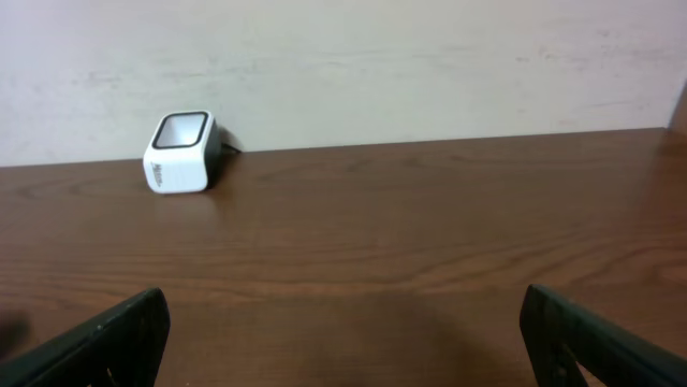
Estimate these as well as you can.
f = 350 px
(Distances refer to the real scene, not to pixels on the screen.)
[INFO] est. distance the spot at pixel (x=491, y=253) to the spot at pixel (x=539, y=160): 23.9 cm
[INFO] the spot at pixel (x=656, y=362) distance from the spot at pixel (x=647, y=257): 35.8 cm
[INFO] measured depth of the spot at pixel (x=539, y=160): 50.6 cm
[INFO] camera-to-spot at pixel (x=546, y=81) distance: 54.1 cm
